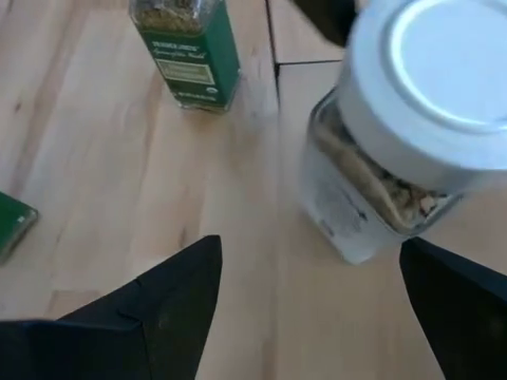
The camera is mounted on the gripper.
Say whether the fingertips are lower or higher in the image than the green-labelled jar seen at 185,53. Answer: lower
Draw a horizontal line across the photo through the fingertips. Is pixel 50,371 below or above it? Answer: below
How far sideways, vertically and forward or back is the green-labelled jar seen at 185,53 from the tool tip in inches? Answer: left by 2.6in, then up by 2.4in, then forward by 4.8in
